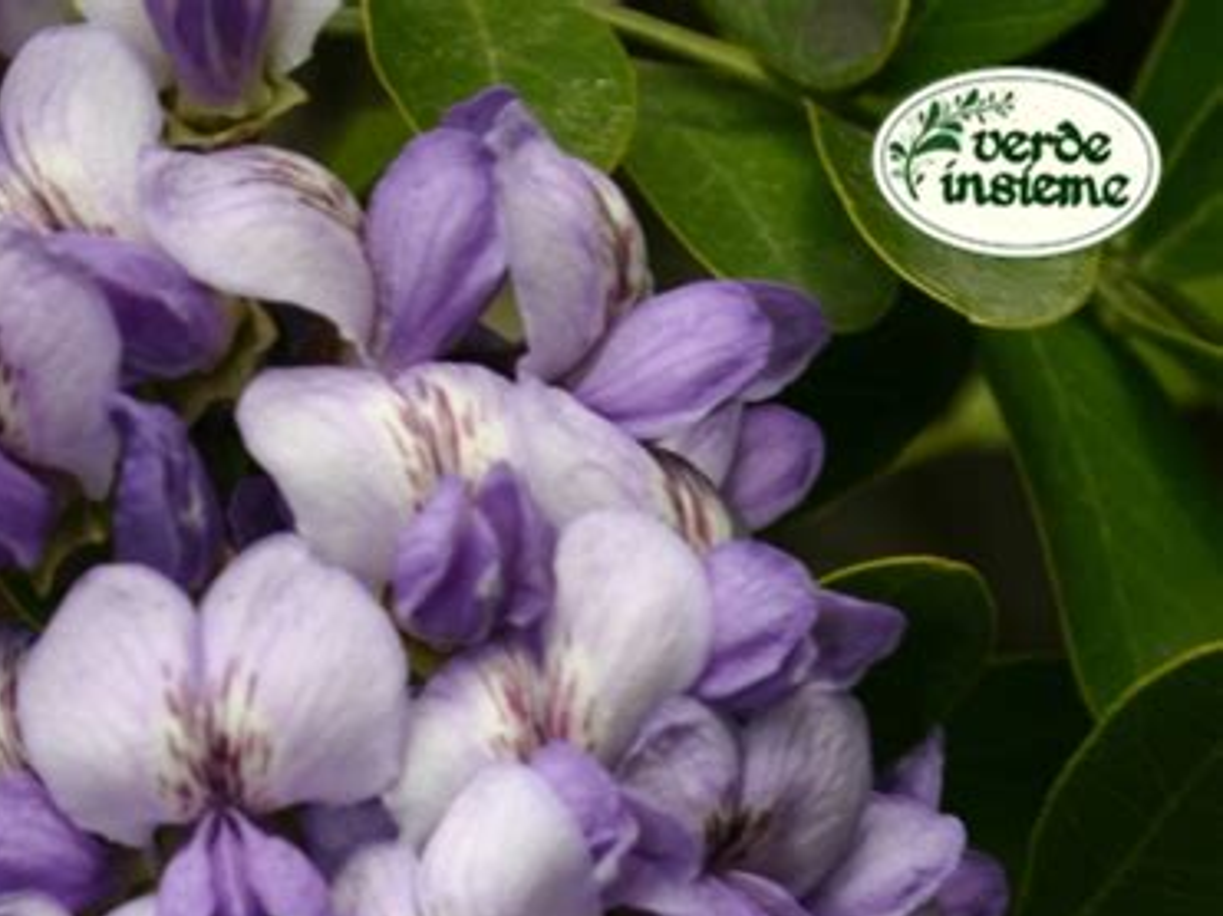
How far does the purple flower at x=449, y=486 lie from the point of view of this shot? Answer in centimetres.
I'd estimate 23.1 cm.
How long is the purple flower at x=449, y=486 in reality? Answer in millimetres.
Estimated 20 mm.
